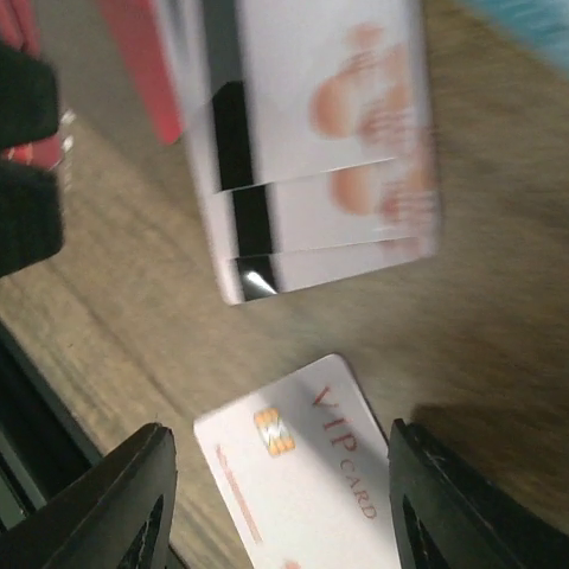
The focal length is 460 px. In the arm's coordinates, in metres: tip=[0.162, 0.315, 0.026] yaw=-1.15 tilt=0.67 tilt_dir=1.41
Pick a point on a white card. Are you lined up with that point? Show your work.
White card: pixel (296, 451)
Going straight down, the gripper lands at: (320, 426)
Offset right in the image ≈ -0.006 m
Offset up in the image ≈ -0.008 m
Image right, in the arm's axes = (cos(yaw), sin(yaw)) = (cos(-1.15), sin(-1.15)) = (0.408, -0.913)
Image up, in the arm's axes = (-sin(yaw), cos(yaw)) = (0.913, 0.408)
Move = offset right · image right + offset up · image up = -0.006 · (0.408, -0.913) + (-0.008) · (0.913, 0.408) = (-0.010, 0.002) m
Goal = tip + move = (0.162, 0.315) + (-0.010, 0.002) = (0.152, 0.317) m
Length of the move = √((-0.010)² + 0.002²) = 0.010 m
Lined up (within 0.02 m)? 0.010 < 0.02, so yes
